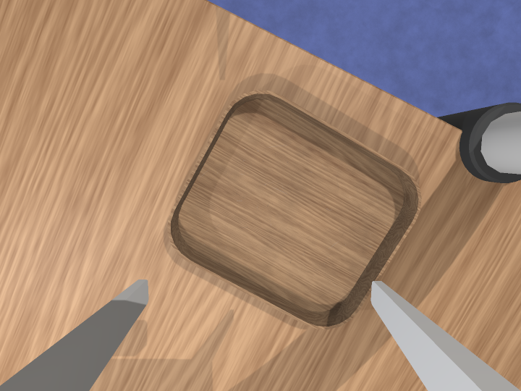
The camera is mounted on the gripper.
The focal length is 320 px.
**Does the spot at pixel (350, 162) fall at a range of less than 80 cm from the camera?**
Yes.

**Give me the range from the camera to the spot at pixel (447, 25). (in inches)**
43.6 in.

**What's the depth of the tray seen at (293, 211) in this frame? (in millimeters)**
378 mm.

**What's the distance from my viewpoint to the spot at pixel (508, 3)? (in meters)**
1.099 m.

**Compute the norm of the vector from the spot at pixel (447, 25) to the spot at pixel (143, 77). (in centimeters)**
117.6 cm.

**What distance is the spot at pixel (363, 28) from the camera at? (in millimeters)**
1104 mm.

